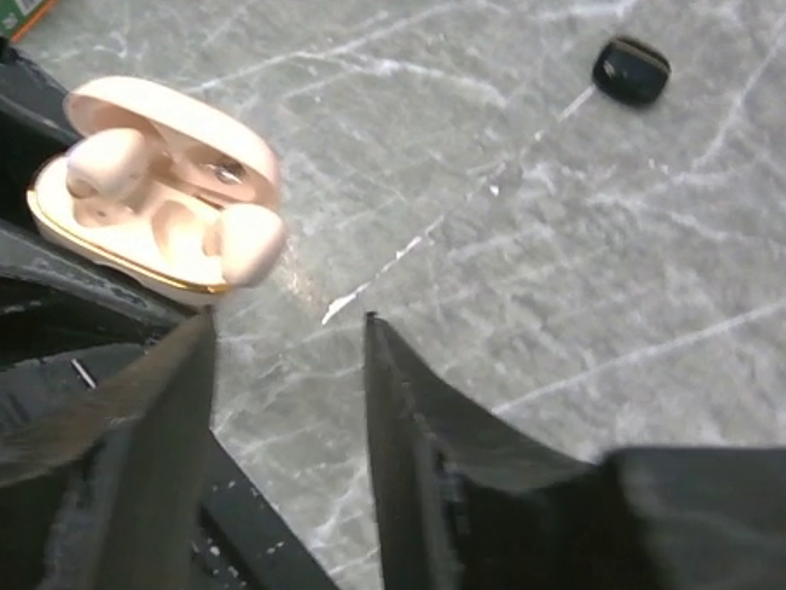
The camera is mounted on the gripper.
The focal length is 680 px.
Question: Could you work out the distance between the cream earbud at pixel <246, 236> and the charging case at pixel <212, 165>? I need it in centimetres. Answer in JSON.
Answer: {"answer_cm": 2.4}

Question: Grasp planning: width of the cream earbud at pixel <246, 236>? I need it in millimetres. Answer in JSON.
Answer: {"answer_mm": 15}

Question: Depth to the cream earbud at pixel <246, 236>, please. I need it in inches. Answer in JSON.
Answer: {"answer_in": 5.6}

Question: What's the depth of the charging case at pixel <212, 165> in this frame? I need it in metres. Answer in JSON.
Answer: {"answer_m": 0.157}

